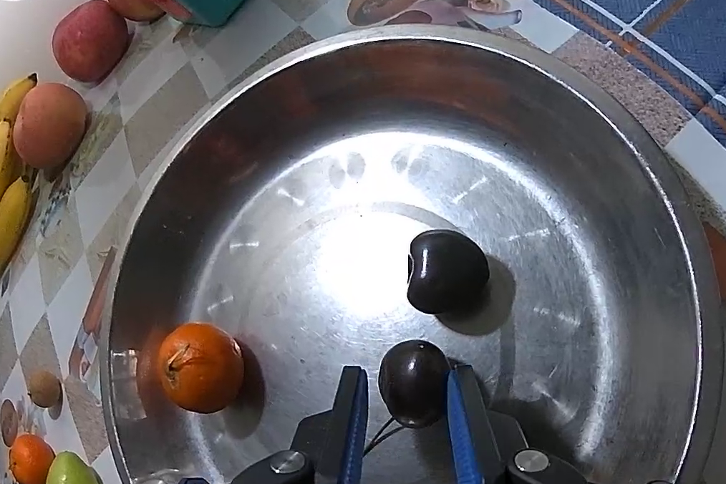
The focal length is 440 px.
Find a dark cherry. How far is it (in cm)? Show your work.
Location: (447, 263)
Edge pixels: (446, 312), (451, 230)
Size in the image = √((451 − 446)² + (312 − 230)²) = 82 px
True size ≈ 2.6 cm
Distance = focal length × true size ÷ size in the image = 440 × 2.6 ÷ 82 = 14.0 cm
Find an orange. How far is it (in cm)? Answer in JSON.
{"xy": [200, 357], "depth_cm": 14.9}
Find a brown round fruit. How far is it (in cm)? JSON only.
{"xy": [45, 389], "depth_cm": 20.6}
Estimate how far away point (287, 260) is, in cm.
17.8
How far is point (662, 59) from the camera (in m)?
0.143
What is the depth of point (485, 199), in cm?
15.5
